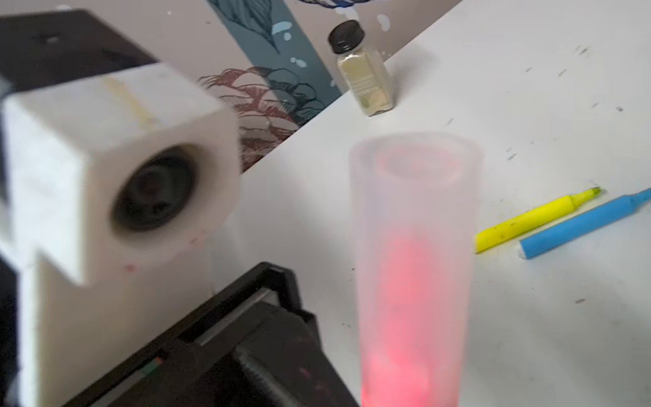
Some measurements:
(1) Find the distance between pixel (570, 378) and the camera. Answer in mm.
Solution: 276mm.
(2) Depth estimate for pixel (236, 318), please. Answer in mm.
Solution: 144mm.
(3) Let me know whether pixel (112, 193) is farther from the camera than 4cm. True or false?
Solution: True.
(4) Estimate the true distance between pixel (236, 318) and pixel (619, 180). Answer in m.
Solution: 0.343m.
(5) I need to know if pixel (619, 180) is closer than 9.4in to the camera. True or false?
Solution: False.
